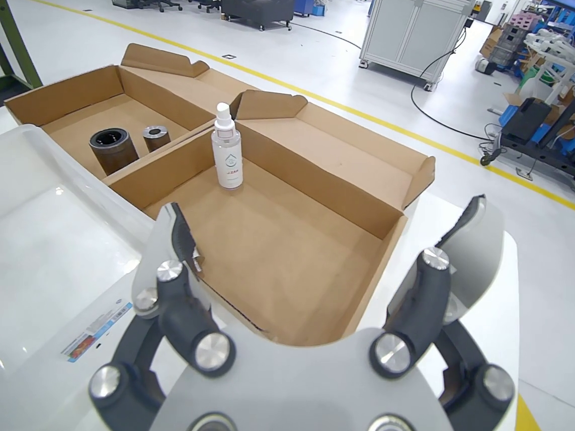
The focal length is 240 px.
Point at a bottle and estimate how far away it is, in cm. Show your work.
Pixel: (227, 153)
Edges: (212, 148), (241, 144)
Size in the image = sqrt((241 - 212)**2 + (148 - 144)**2) = 29 px
Real size ~ 4.1 cm
Depth = focal length * real size / size in the image = 240 * 4.1 / 29 = 33.9 cm
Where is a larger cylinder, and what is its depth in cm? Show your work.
Pixel: (113, 150)
Edges: (96, 157), (131, 139)
Size in the image = sqrt((131 - 96)**2 + (157 - 139)**2) = 39 px
Real size ~ 5.4 cm
Depth = focal length * real size / size in the image = 240 * 5.4 / 39 = 33.2 cm
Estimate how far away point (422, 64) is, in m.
2.524
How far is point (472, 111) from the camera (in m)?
2.385
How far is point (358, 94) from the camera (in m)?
2.253
